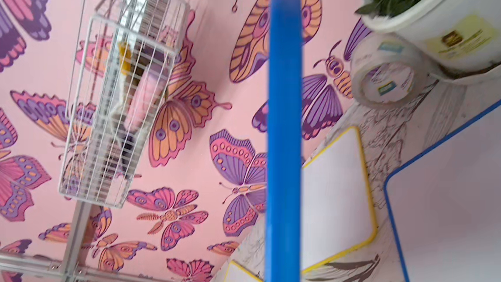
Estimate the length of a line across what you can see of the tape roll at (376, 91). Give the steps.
Actual span ≈ 10.3 cm
Edge pixels: (351, 68), (428, 75)
Span in pixels = √((428 − 351)² + (75 − 68)²) = 77 px
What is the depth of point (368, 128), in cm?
50.9
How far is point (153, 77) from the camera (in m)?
0.329
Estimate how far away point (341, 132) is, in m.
0.572
